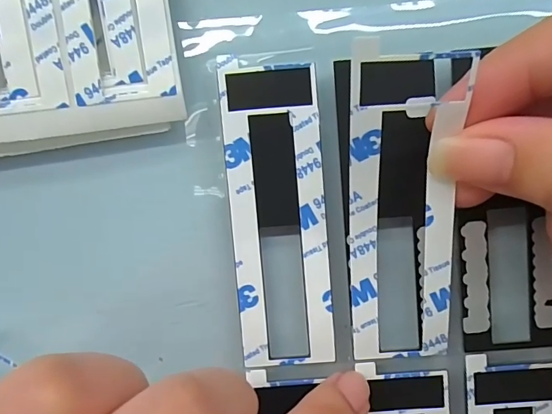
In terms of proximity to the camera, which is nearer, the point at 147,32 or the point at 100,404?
the point at 100,404

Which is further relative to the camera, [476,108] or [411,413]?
[411,413]

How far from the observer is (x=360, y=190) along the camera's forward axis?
0.384 ft

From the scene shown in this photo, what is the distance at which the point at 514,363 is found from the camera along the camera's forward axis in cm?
13.2

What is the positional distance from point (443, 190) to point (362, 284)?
3.5cm

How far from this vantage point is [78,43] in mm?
119

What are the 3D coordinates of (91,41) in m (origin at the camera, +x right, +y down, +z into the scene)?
(-0.050, -0.044, 0.120)

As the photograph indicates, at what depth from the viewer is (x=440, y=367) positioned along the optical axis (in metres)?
0.13

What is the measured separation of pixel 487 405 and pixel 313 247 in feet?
0.23

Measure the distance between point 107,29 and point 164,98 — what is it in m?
0.02

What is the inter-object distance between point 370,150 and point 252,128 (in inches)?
1.39

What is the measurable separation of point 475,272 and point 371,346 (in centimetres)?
3.7

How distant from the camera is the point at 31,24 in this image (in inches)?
4.65

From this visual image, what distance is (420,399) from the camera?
0.13m

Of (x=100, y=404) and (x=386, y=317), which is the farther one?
(x=386, y=317)

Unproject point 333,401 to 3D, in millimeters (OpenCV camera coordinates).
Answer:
(15, 50, 115)

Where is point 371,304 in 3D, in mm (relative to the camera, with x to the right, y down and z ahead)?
(28, 28, 129)

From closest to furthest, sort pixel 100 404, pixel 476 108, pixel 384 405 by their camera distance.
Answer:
pixel 100 404 < pixel 476 108 < pixel 384 405

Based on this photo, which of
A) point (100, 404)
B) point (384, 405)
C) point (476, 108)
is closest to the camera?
point (100, 404)

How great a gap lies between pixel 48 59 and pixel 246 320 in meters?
0.09

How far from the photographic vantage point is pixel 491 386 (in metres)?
0.13

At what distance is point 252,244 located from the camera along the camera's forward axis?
13.0 cm

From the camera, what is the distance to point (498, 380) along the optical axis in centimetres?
13.3
